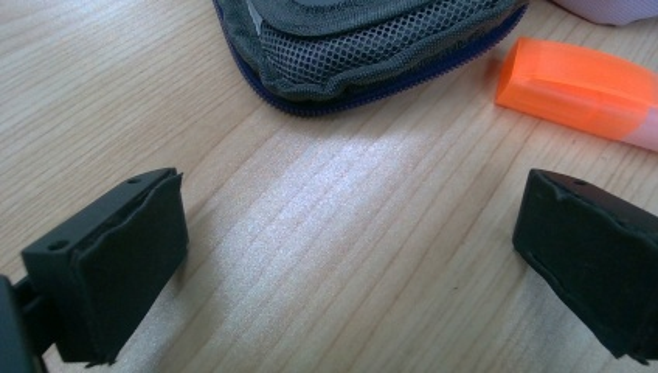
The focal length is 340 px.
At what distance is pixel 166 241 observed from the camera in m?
0.076

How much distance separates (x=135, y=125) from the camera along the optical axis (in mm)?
111

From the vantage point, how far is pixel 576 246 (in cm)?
6.9

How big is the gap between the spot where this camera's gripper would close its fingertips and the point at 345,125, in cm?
1.6

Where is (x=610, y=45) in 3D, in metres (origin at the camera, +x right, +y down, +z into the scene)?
(0.106, -0.053, 0.126)

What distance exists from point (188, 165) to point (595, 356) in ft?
0.409

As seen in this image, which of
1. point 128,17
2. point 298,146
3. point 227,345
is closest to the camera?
point 227,345

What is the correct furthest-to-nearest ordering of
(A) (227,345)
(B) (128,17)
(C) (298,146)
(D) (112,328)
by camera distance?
(B) (128,17) → (C) (298,146) → (A) (227,345) → (D) (112,328)

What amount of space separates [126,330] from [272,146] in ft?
0.208

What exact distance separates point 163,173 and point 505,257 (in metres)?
0.093

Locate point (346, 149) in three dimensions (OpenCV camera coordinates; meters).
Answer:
(0.006, -0.012, 0.108)

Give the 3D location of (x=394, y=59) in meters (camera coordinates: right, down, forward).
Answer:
(0.019, -0.037, 0.098)

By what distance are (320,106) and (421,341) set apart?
0.074 metres

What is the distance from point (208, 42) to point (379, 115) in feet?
0.229

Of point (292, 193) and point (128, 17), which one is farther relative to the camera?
point (128, 17)

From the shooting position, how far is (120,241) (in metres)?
0.061

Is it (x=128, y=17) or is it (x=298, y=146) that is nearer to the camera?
(x=298, y=146)

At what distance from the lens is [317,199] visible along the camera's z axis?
10.2 cm

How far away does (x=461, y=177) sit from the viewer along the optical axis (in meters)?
0.104

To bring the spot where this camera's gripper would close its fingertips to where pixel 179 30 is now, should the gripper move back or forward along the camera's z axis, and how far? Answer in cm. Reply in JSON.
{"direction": "forward", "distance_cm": 2.0}

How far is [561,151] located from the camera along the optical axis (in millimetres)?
108

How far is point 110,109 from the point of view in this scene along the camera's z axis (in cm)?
11.3

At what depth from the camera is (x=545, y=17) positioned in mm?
131

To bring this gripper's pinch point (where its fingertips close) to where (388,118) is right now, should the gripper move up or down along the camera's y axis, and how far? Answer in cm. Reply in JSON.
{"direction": "up", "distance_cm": 1.8}

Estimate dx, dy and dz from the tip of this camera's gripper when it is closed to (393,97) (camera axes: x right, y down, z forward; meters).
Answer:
(0.017, -0.026, 0.008)

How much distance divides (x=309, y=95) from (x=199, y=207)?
0.047 metres

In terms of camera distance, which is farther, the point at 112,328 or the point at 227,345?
the point at 227,345
